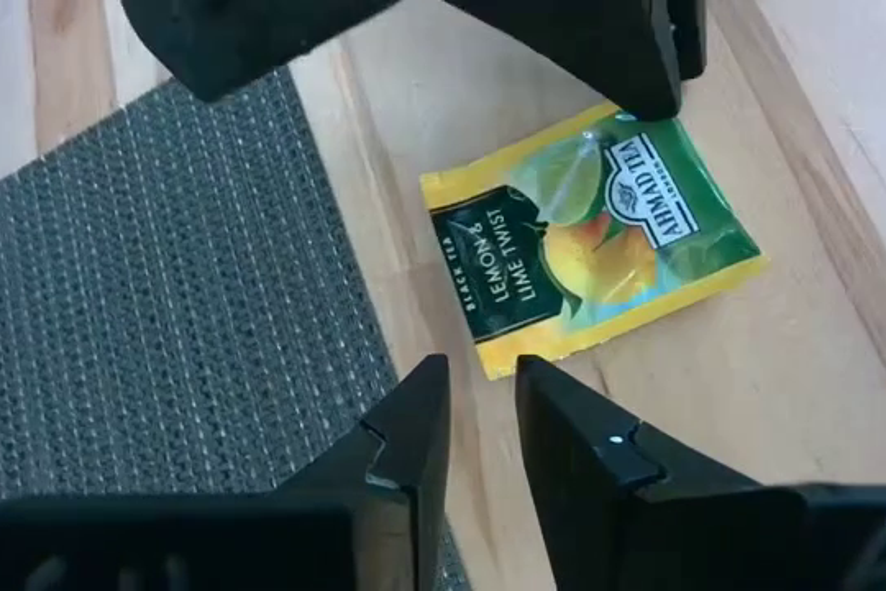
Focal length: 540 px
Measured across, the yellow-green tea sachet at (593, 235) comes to 75mm.
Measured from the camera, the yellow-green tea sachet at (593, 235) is 148mm away.
